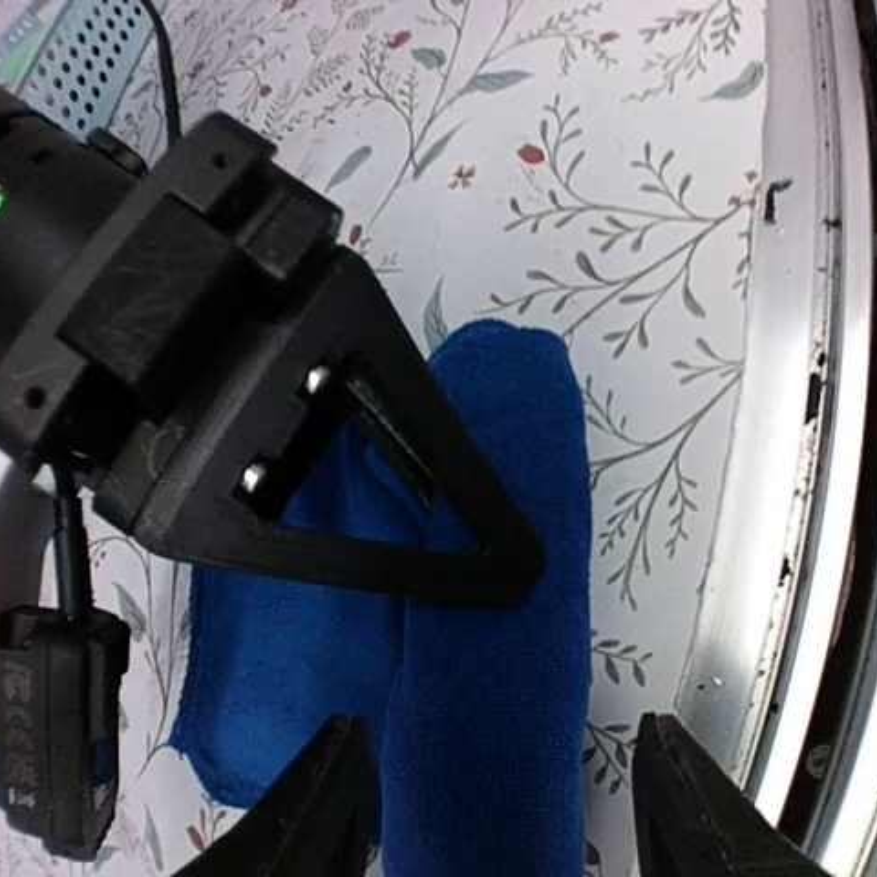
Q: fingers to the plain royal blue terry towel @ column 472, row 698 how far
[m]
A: approx. 0.028 m
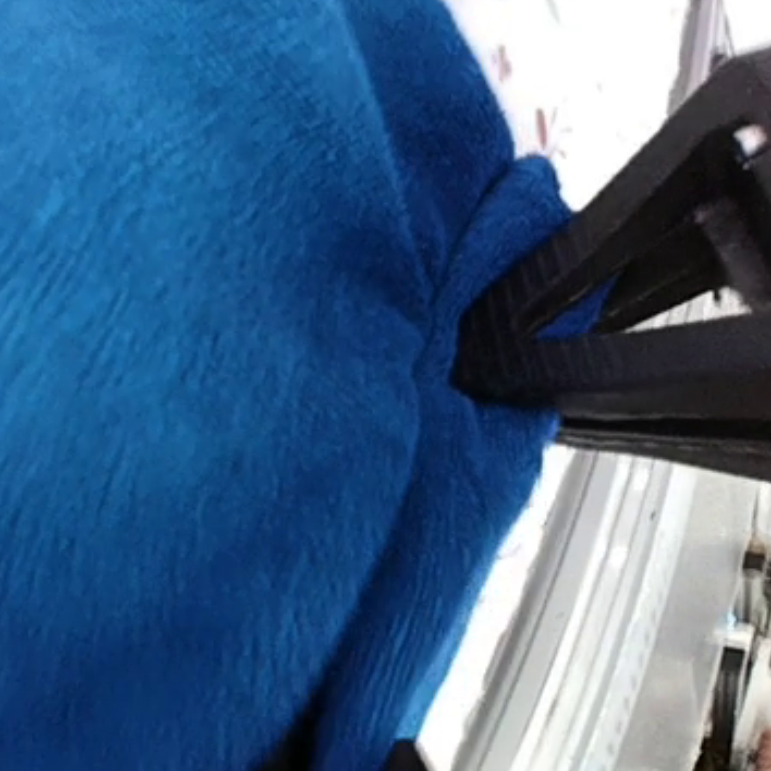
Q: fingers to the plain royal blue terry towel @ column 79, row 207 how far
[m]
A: approx. 0.078 m
